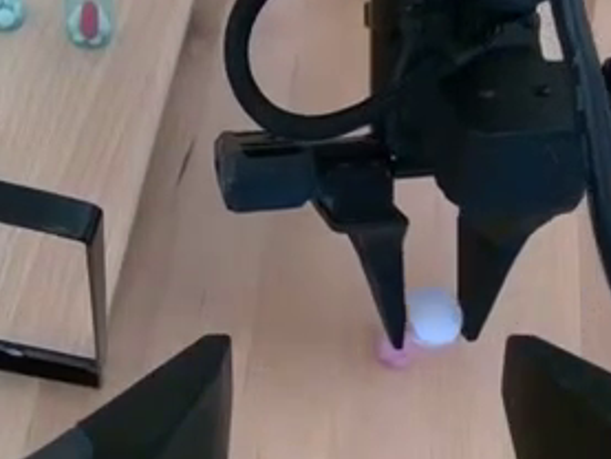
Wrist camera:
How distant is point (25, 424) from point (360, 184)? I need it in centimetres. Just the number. 19.1
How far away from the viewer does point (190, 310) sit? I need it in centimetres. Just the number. 36.5
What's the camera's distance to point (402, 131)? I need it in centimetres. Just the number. 26.4
